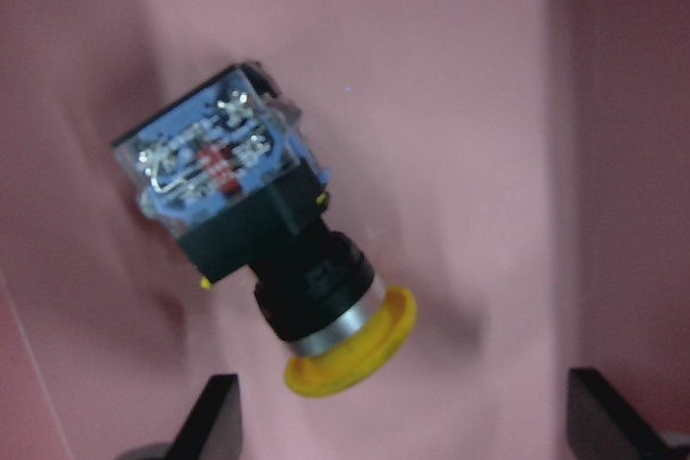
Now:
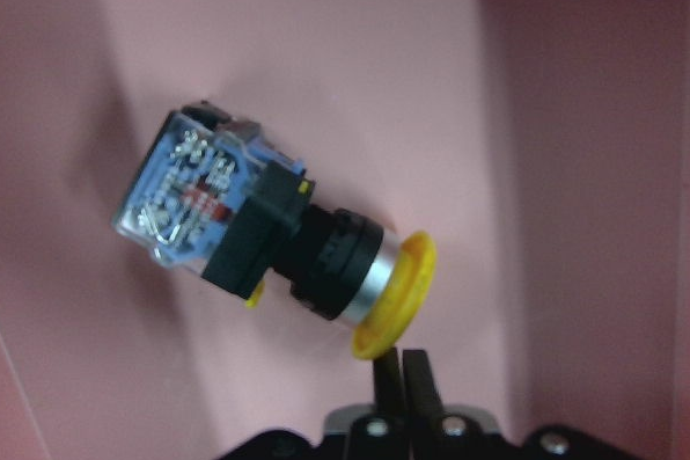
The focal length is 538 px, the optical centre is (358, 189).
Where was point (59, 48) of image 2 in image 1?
out of view
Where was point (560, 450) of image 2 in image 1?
on the gripper
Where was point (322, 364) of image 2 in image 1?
hidden
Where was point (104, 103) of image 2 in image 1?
[119, 58]
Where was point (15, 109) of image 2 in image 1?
[22, 63]
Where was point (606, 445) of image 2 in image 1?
on the gripper
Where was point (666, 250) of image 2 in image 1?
out of view
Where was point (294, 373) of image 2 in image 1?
hidden
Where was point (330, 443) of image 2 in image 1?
on the gripper
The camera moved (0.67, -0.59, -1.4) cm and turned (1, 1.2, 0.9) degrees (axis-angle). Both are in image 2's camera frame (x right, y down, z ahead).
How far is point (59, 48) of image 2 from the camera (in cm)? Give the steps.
Match in image 1: out of view, so can't triangulate
Estimated depth ≈ 14.3 cm
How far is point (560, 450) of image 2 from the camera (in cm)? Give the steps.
Match in image 1: it moves with the camera, so can't triangulate
Estimated depth ≈ 10.2 cm
